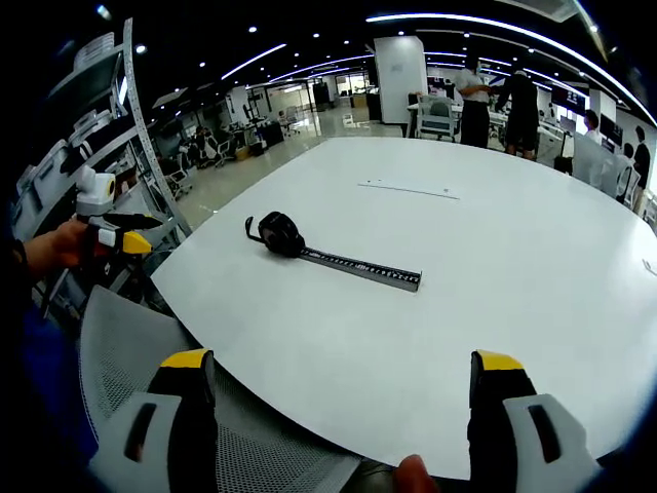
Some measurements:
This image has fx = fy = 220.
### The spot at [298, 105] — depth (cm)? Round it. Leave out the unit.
538

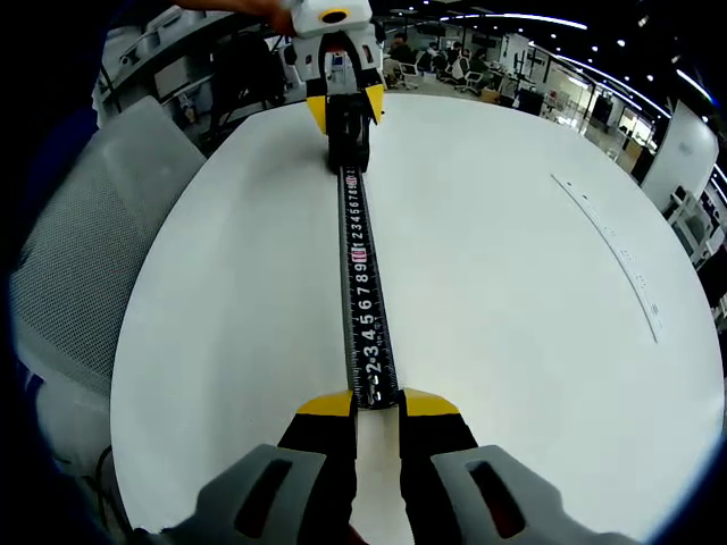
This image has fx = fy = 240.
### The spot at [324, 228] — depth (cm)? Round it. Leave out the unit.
21

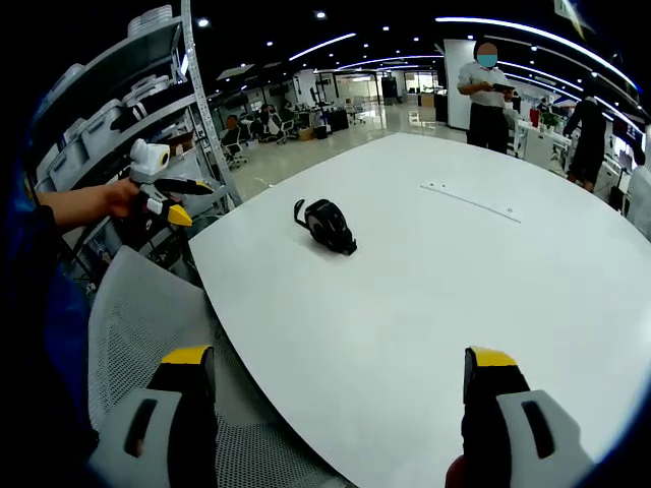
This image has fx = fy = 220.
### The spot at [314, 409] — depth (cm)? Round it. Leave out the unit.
20

